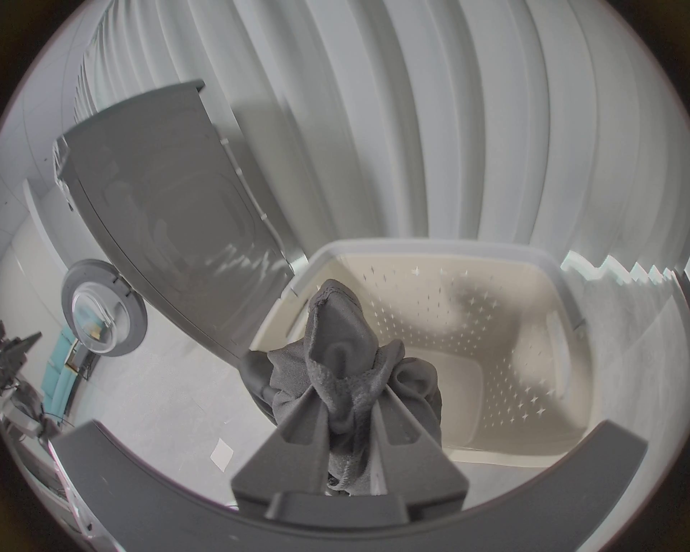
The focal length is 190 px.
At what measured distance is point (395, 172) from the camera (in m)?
0.471

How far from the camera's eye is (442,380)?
40.1 centimetres

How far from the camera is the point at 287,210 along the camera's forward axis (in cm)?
69.8

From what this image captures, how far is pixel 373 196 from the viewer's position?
24.55 inches

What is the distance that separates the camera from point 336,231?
2.319ft

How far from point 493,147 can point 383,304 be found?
531mm

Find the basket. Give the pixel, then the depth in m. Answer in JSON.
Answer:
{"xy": [460, 249], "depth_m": 0.246}

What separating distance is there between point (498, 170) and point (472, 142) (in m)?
0.123

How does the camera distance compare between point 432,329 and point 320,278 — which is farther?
point 432,329

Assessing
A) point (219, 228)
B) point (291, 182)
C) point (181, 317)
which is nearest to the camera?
point (181, 317)

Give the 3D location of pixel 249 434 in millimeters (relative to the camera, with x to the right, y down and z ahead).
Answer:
(-291, 482, 416)

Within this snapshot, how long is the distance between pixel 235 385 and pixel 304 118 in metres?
0.907

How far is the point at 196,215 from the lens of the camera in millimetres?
355

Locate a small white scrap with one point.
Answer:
(222, 454)

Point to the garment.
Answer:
(346, 359)

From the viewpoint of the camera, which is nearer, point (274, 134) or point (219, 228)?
point (219, 228)

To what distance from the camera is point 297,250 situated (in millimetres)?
744

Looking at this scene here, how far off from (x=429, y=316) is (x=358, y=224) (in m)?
0.447

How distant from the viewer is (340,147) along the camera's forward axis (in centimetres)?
51.5

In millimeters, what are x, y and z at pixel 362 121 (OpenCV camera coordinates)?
(48, -442, 442)
